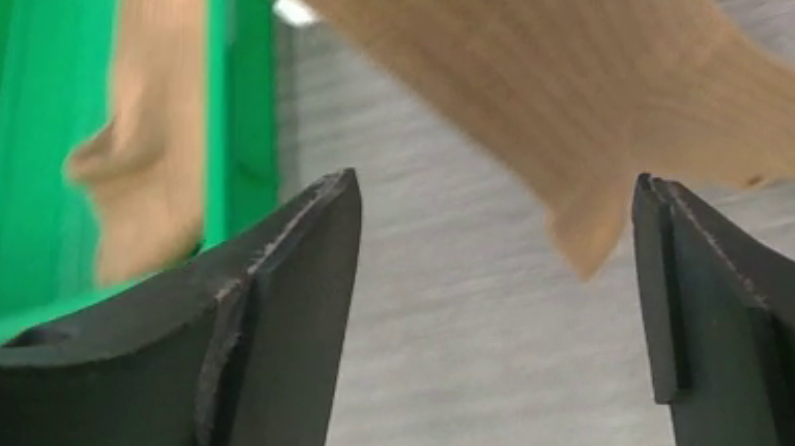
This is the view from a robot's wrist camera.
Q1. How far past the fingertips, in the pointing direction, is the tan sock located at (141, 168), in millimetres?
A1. 177mm

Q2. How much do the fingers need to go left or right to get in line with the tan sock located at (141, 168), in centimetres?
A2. left by 20.4cm

